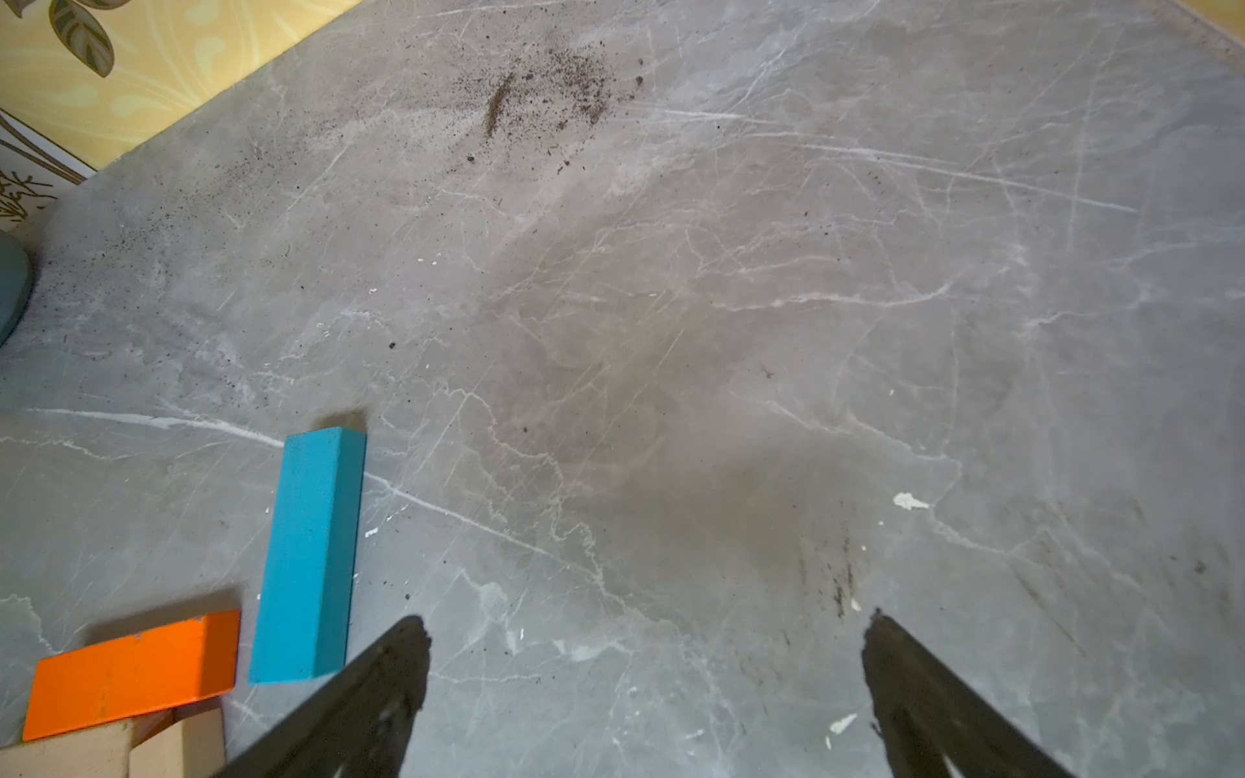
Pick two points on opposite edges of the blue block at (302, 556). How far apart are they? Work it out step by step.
Physical span ≈ 3.5 cm
Edge pixels: (267, 551), (353, 564)
Apparent span = √((353 − 267)² + (564 − 551)²) = 87 px
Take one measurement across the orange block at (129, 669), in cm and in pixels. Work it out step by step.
Physical span ≈ 3.1 cm
Edge pixels: (121, 638), (141, 714)
Apparent span = √((141 − 121)² + (714 − 638)²) = 79 px
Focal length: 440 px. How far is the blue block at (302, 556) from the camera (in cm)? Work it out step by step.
Depth = focal length × physical span ÷ apparent span = 440 × 3.5 ÷ 87 = 17.7 cm
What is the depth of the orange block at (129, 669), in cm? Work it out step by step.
Depth = focal length × physical span ÷ apparent span = 440 × 3.1 ÷ 79 = 17.3 cm
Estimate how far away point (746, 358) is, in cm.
17.4
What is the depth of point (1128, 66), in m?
0.17
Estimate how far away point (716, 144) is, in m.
0.21
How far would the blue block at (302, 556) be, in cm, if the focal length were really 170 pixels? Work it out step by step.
Depth = focal length × physical span ÷ apparent span = 170 × 3.5 ÷ 87 = 6.8 cm
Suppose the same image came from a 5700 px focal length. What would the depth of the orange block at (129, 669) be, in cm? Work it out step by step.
Depth = focal length × physical span ÷ apparent span = 5700 × 3.1 ÷ 79 = 223.7 cm
